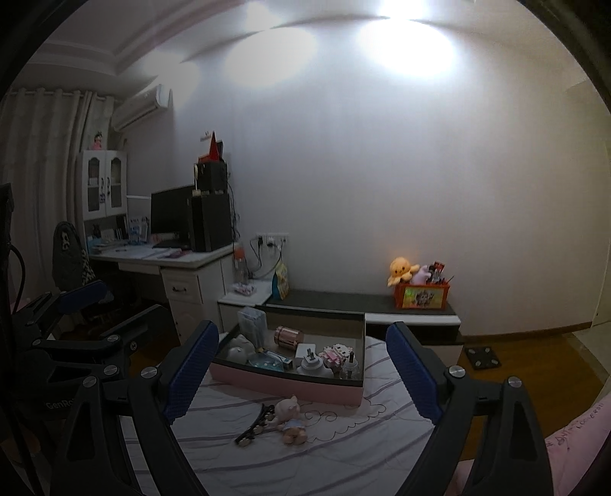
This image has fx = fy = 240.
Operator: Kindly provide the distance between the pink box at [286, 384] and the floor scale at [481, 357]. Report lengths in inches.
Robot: 63.4
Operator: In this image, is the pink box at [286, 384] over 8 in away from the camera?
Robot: yes
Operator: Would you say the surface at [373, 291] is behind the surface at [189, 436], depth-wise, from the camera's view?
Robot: yes
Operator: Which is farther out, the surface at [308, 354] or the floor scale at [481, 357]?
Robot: floor scale at [481, 357]
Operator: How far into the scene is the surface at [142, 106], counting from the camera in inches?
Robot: 56.5
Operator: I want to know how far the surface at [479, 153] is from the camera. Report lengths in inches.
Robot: 42.9
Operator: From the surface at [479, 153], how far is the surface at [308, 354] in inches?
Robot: 63.3
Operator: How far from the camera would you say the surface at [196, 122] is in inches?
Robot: 60.0
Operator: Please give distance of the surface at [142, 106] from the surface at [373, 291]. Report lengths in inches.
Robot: 99.6
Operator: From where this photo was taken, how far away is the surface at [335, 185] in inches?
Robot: 55.1
